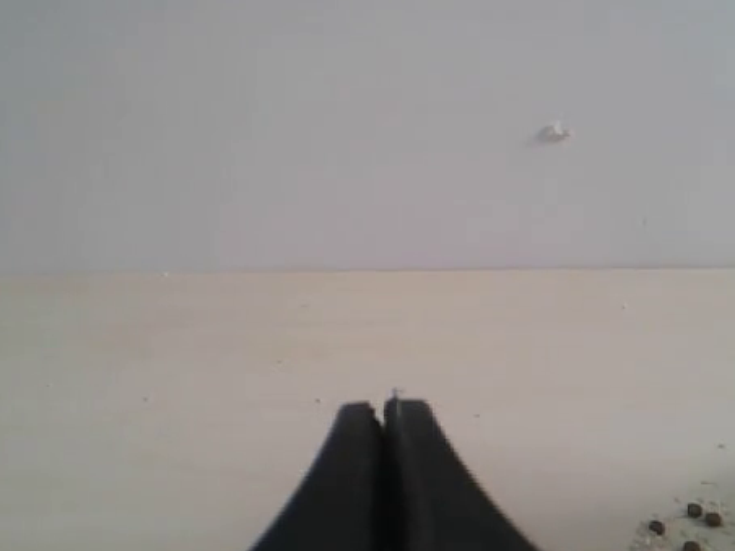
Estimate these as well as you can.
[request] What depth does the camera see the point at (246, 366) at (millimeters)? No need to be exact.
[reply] 572 mm
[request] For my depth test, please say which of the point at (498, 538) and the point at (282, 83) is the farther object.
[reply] The point at (282, 83)
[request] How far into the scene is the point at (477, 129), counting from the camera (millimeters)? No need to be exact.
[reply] 649 mm
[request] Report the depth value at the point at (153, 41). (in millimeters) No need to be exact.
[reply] 619 mm
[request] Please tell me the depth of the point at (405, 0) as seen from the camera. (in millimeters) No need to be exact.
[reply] 600 mm
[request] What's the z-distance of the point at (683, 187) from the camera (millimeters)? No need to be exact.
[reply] 672 mm
